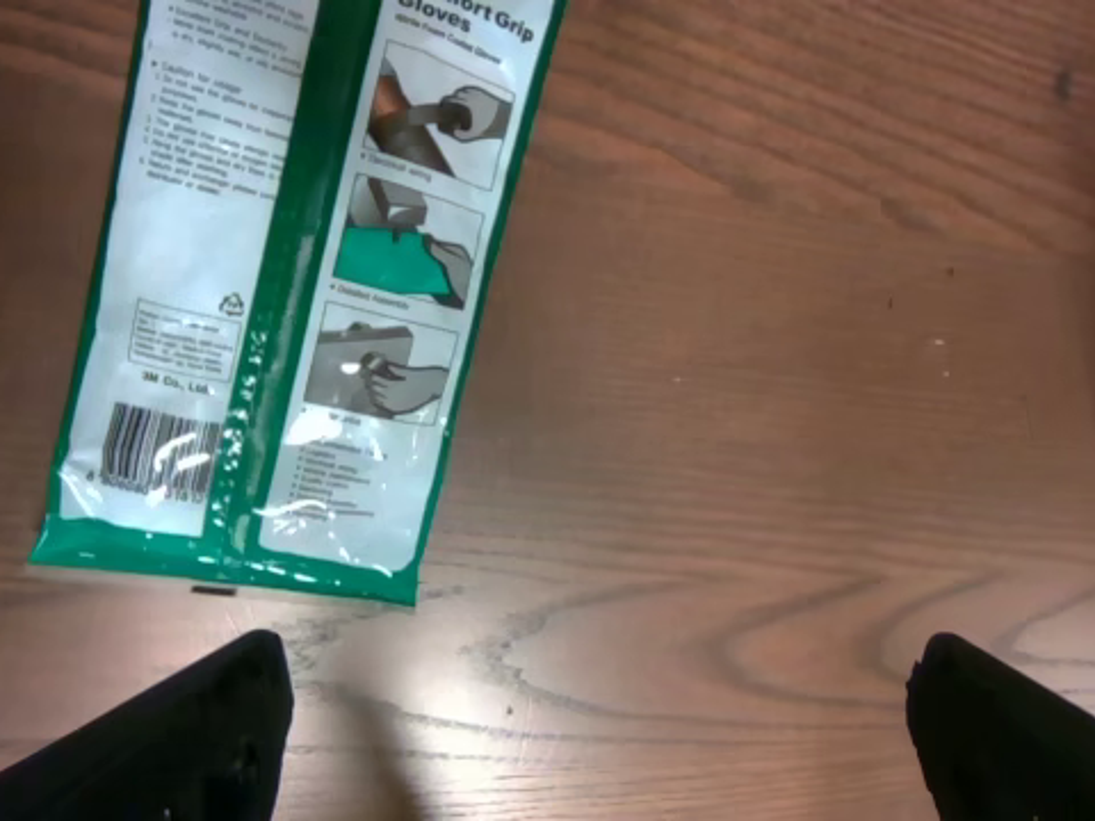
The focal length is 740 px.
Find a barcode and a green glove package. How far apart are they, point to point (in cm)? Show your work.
Barcode: at (160, 445), depth ≈ 26.6 cm
Green glove package: at (318, 174), depth ≈ 26.3 cm
Difference across the image ≈ 11.3 cm
Depth difference = 26.6 - 26.3 = 0.3 cm
Straight-line distance = sqrt(difference across the image^2 + depth difference^2) = sqrt(11.3^2 + 0.3^2) = 11.3 cm
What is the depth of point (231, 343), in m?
0.266
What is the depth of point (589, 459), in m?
0.334
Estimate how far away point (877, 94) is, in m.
0.340
